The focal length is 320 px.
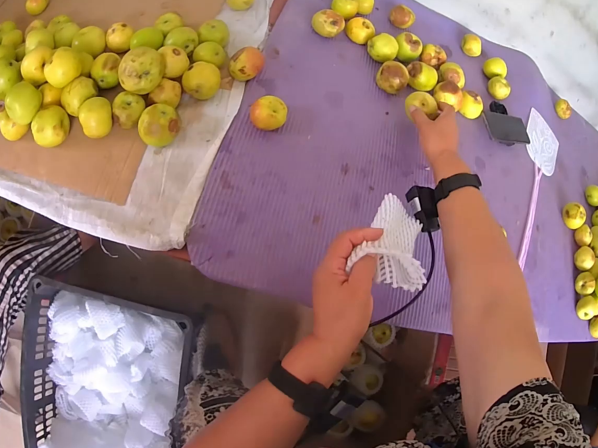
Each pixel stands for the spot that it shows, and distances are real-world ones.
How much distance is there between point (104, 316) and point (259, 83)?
0.520 metres

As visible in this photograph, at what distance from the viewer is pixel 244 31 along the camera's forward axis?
543mm

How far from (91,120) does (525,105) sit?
3.167ft

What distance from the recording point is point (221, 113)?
19.11 inches

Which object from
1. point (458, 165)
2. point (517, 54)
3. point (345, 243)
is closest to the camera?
point (345, 243)

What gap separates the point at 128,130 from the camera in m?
0.436

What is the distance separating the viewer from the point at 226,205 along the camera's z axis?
0.438m

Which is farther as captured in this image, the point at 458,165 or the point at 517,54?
the point at 517,54

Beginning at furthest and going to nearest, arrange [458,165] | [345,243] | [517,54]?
[517,54] → [458,165] → [345,243]

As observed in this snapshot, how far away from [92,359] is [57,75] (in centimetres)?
54.8

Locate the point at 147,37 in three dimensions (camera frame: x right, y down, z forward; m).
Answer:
(-0.264, -0.317, 0.437)

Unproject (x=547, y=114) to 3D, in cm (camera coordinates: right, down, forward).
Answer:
(74.8, -31.8, 70.3)

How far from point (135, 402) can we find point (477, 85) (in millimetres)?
1088

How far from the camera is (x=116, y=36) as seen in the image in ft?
1.422

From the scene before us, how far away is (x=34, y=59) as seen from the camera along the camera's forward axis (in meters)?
0.322

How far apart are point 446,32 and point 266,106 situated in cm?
61.0

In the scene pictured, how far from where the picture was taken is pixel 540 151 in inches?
25.23

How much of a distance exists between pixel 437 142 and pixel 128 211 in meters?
0.463

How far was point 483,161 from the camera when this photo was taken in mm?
579

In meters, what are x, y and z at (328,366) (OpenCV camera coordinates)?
(0.028, 0.138, 0.287)

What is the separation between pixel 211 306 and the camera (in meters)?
0.789
